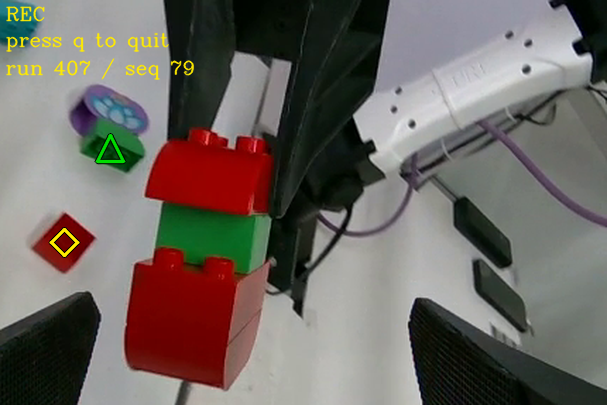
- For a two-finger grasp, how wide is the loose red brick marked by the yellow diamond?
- about 0.034 m
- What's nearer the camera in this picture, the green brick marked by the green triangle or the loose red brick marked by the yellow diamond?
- the loose red brick
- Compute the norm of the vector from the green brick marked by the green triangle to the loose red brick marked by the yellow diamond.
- about 0.105 m
